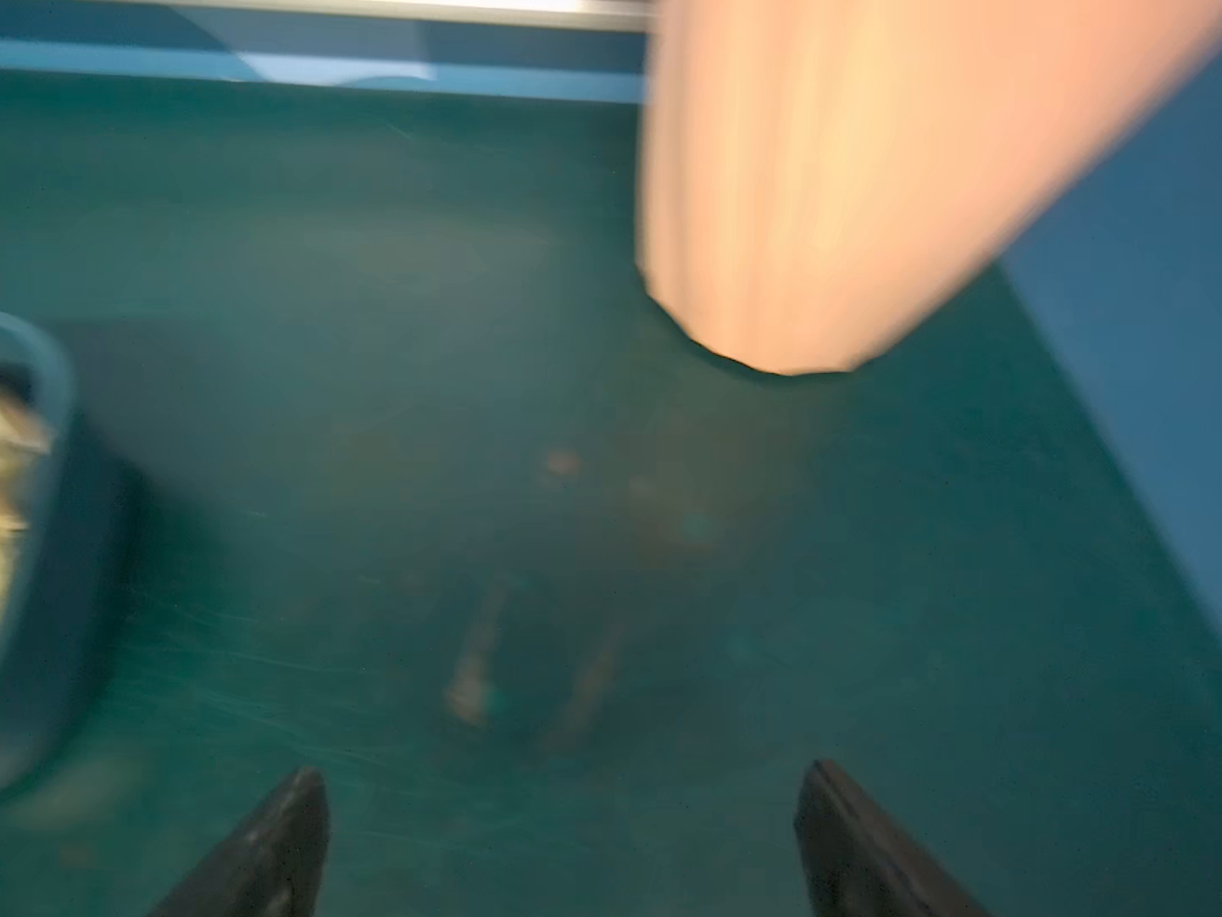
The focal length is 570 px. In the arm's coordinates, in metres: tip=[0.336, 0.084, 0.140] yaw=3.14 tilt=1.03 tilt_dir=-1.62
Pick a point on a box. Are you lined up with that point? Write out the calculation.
Box: pixel (61, 528)
Spot straight below the gripper: (516, 849)
Gap right in the picture ≈ -0.157 m
Gap up in the picture ≈ 0.083 m
Picture right, in the arm's axes = (cos(yaw), sin(yaw)) = (cos(3.14), sin(3.14)) = (-1.000, 0.002)
Picture up, in the arm's axes = (-sin(yaw), cos(yaw)) = (-0.002, -1.000)
Move = gap right · picture right + gap up · picture up = -0.157 · (-1.000, 0.002) + 0.083 · (-0.002, -1.000) = (0.157, -0.083) m
New position = tip + move = (0.336, 0.084) + (0.157, -0.083) = (0.493, 0.001) m
Length of the move = √(0.157² + (-0.083)²) = 0.178 m
Lined up (within 0.02 m)? 0.178 ≥ 0.02, so no
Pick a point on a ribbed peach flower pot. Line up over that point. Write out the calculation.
Ribbed peach flower pot: pixel (836, 175)
Spot straight below the gripper: (516, 849)
Gap right in the picture ≈ 0.097 m
Gap up in the picture ≈ 0.181 m
Picture right, in the arm's axes = (cos(yaw), sin(yaw)) = (cos(3.14), sin(3.14)) = (-1.000, 0.002)
Picture up, in the arm's axes = (-sin(yaw), cos(yaw)) = (-0.002, -1.000)
Move = gap right · picture right + gap up · picture up = 0.097 · (-1.000, 0.002) + 0.181 · (-0.002, -1.000) = (-0.097, -0.181) m
New position = tip + move = (0.336, 0.084) + (-0.097, -0.181) = (0.239, -0.097) m
Length of the move = √((-0.097)² + (-0.181)²) = 0.205 m
Lined up before moving (within 0.02 m)? 0.205 ≥ 0.02, so no
